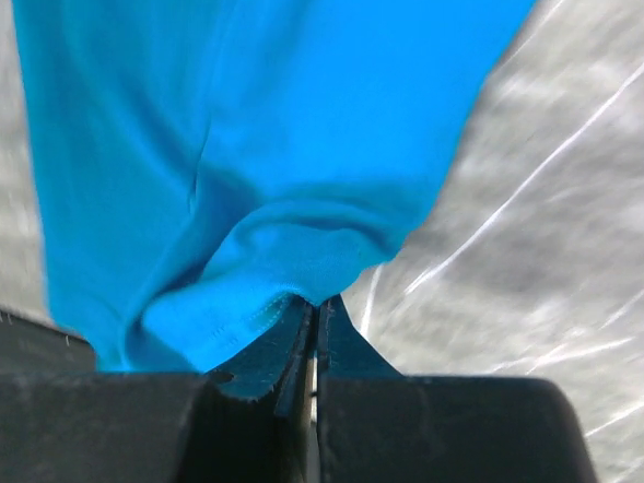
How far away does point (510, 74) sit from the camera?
0.543 ft

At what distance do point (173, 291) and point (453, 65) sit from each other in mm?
168

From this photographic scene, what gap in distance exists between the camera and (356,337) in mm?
99

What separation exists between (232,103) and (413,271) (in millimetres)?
113

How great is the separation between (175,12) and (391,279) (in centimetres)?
15.2

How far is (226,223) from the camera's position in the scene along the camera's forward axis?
0.21 m

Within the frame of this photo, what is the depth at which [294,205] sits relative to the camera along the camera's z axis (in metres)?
0.19

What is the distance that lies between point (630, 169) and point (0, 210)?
0.32m

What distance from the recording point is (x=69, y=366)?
0.28 meters

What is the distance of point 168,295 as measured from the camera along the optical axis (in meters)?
0.22

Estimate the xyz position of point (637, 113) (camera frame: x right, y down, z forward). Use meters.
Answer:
(0.122, -0.050, 0.161)

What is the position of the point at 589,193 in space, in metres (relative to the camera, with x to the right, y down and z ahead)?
(0.113, -0.020, 0.176)

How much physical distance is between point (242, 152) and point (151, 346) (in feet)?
0.41

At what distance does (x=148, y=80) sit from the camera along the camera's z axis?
19.6cm

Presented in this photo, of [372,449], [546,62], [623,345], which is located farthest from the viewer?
[623,345]

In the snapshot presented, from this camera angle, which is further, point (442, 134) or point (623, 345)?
point (623, 345)

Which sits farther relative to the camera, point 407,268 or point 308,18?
point 407,268

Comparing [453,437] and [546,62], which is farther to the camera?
[546,62]

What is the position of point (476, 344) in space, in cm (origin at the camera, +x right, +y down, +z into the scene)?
(7.8, 5.3, 21.5)

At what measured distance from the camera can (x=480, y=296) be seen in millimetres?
205

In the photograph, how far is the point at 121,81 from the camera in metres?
0.20

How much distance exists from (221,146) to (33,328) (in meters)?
0.19

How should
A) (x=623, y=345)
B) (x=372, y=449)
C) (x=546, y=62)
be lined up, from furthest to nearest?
(x=623, y=345) → (x=546, y=62) → (x=372, y=449)
